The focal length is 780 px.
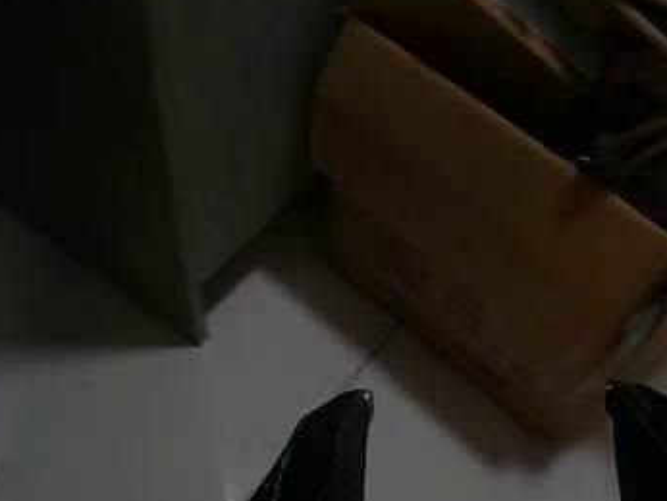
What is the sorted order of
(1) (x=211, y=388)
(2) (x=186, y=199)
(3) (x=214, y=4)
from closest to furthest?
(3) (x=214, y=4) < (2) (x=186, y=199) < (1) (x=211, y=388)

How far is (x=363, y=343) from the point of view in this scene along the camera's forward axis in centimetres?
88.6

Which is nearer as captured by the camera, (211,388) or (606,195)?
(606,195)

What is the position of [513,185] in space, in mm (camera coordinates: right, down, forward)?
(149, -54, 638)

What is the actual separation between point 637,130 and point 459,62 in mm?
163

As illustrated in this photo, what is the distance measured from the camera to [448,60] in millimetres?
680

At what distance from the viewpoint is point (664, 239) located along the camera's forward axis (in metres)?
0.57

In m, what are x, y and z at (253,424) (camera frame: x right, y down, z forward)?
(-0.083, 0.183, 0.826)

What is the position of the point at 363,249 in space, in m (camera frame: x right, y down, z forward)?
(0.033, -0.001, 0.854)

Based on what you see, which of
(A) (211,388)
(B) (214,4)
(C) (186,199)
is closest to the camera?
(B) (214,4)

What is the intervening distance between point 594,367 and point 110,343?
51.1cm

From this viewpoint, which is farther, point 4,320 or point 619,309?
point 4,320

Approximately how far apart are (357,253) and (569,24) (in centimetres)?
34.8

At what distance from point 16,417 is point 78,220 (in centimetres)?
20.9

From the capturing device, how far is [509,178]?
638mm

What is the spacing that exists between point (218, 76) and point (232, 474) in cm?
39.7

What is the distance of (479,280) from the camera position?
73.0 centimetres

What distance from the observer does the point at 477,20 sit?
0.64 m

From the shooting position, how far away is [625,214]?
586 millimetres

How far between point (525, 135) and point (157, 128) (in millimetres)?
289

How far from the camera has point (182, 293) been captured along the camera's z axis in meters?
0.81

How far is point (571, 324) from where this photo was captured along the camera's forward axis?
0.66 m

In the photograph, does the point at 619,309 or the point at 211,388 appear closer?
the point at 619,309
